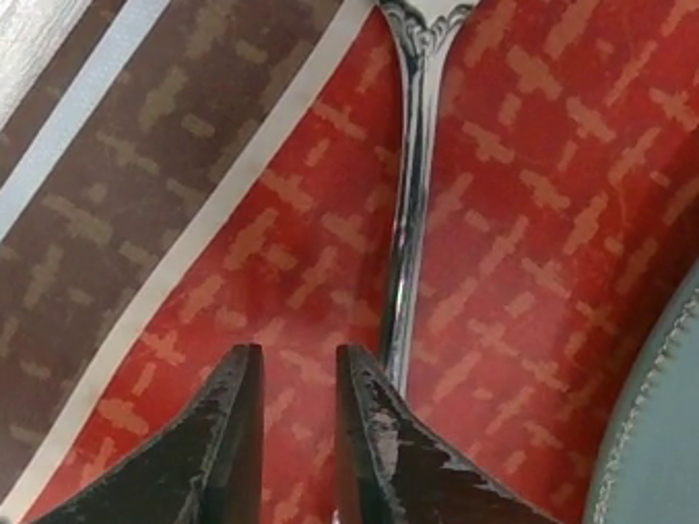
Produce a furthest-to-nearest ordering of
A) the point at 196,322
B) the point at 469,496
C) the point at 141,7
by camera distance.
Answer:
the point at 196,322
the point at 141,7
the point at 469,496

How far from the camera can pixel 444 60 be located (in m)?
0.145

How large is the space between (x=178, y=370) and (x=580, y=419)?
79 mm

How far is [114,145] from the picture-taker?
0.142m

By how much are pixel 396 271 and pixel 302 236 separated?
0.017 metres

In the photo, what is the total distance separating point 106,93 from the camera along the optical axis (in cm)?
13.8

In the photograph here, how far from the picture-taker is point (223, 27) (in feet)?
0.451

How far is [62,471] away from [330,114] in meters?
0.079

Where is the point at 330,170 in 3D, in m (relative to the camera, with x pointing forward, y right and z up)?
(0.149, -0.003, 0.015)

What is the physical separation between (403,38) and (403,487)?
79 millimetres

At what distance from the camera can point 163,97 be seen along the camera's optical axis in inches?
5.52

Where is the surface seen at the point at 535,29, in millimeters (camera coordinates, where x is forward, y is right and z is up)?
(148, 30, 38)

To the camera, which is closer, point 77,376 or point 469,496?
point 469,496

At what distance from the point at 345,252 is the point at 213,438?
0.199 feet

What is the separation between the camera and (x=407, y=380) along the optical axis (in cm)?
16.5

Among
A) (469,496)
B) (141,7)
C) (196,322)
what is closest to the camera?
(469,496)

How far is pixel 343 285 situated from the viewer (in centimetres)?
15.8

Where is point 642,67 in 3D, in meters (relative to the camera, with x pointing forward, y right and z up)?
(0.153, 0.050, 0.033)

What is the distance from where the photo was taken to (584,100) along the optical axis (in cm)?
15.4

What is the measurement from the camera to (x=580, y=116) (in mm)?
155

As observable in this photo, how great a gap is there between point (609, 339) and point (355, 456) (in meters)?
0.086

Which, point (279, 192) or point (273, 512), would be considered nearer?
point (279, 192)

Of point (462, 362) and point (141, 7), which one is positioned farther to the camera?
point (462, 362)
